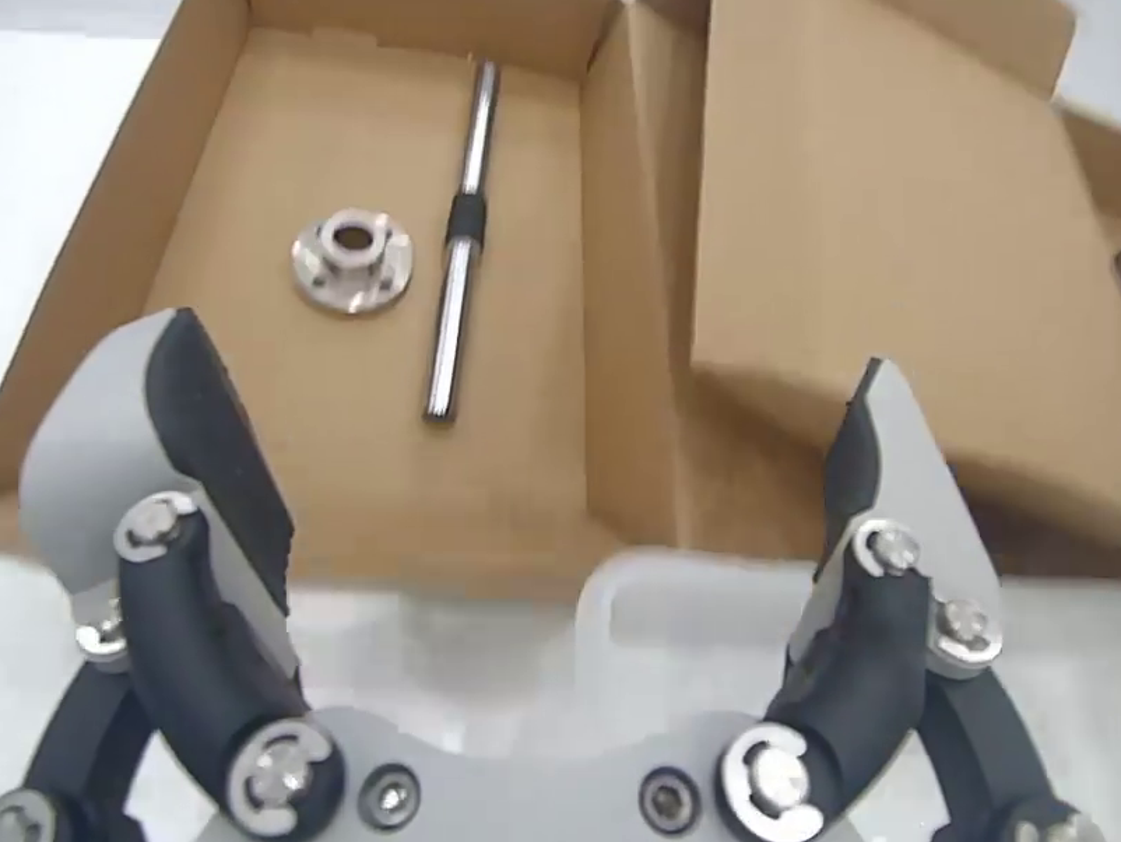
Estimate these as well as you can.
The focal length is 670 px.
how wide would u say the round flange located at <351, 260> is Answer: Close to 6 cm.
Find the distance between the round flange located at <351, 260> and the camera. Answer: The depth is 31 cm.
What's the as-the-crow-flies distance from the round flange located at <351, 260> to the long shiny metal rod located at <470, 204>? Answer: Around 7 cm.
